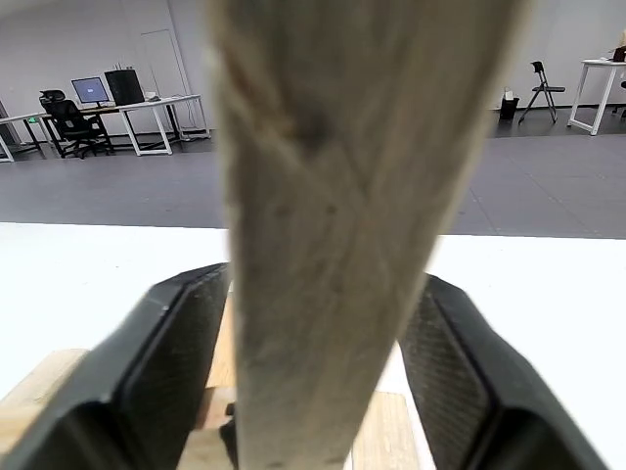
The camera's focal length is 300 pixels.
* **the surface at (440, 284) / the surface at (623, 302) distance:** 12.0 in.
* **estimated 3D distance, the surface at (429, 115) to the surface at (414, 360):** 2.5 in.
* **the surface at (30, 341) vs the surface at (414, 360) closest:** The surface at (414, 360).
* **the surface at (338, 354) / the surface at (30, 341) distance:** 14.6 in.
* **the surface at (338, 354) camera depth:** 2.6 in.
